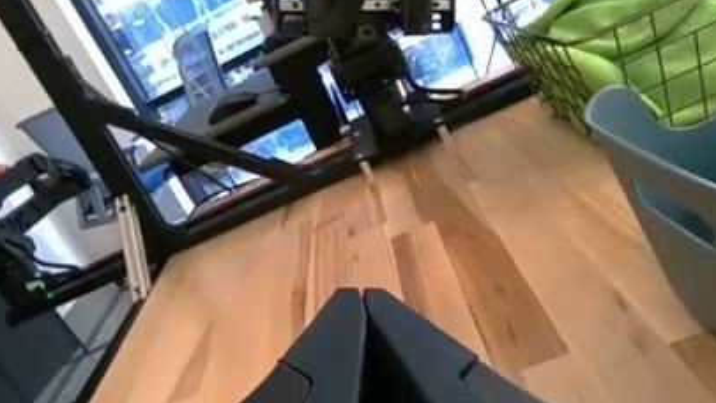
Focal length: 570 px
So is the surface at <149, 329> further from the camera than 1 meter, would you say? no
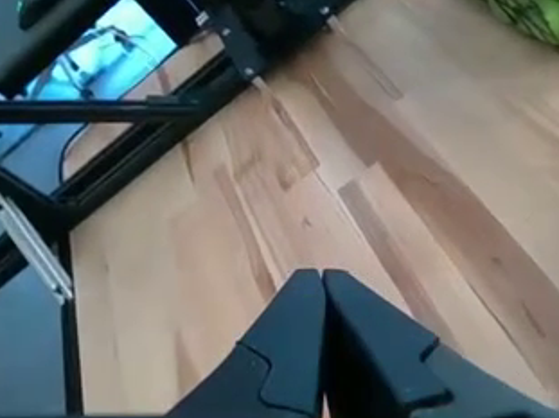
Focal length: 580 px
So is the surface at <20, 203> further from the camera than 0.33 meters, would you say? yes
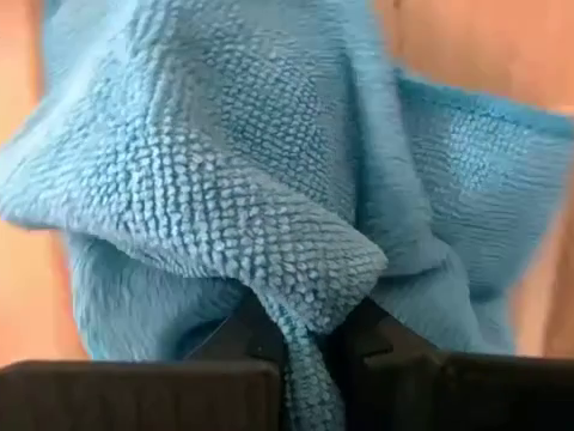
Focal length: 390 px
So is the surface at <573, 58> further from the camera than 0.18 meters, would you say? no
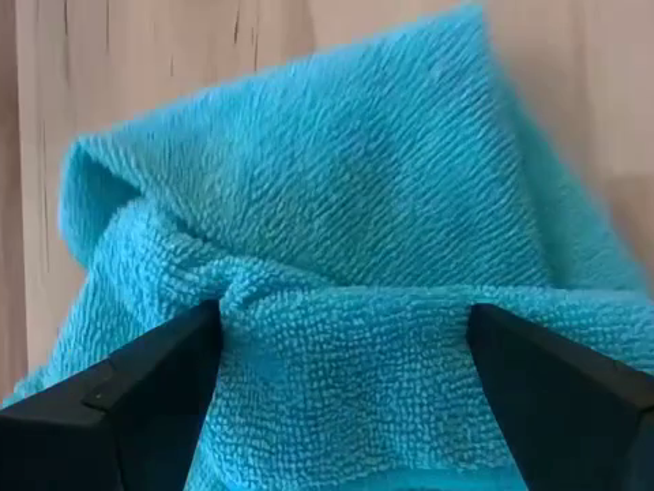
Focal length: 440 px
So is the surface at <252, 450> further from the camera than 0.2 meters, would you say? no
